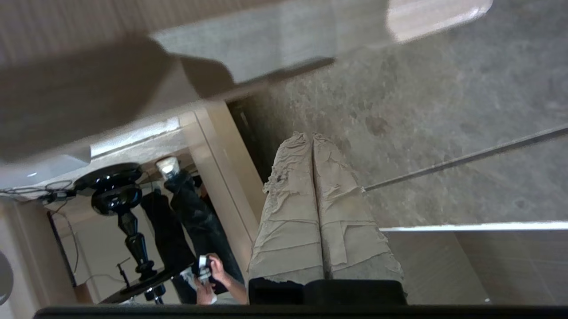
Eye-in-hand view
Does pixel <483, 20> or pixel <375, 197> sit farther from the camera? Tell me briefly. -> Of pixel <483, 20> and pixel <375, 197>, the more remote from the camera is pixel <375, 197>.
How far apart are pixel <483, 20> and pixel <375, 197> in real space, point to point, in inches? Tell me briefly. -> Between pixel <483, 20> and pixel <375, 197>, the distance is 10.0 in.
